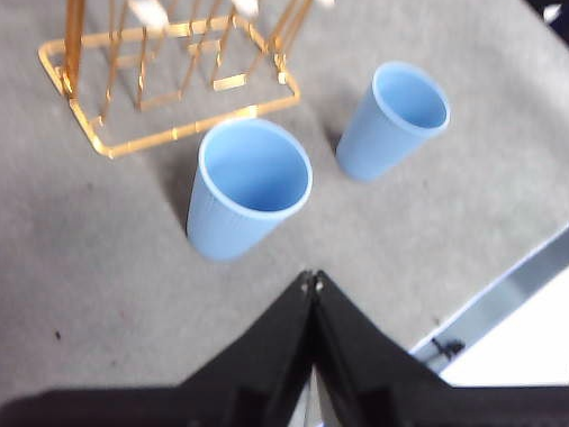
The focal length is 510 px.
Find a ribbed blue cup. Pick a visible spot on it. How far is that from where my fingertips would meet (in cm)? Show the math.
Where the fingertips would meet: pixel (311, 287), depth ≈ 13.3 cm
Ribbed blue cup: pixel (252, 183), depth ≈ 42.9 cm
Ahead = object depth − fingertip depth = 42.9 − 13.3 = 29.6 cm
Right of the fingertips ≈ -5.0 cm
Down from the fingertips ≈ -2.8 cm
Straight-line distance = √(ahead² + right² + down²) = √(29.6² + (-5.0)² + (-2.8)²) = 30.1 cm
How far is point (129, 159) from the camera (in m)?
0.44
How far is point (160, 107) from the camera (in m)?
0.48
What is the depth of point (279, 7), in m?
0.63
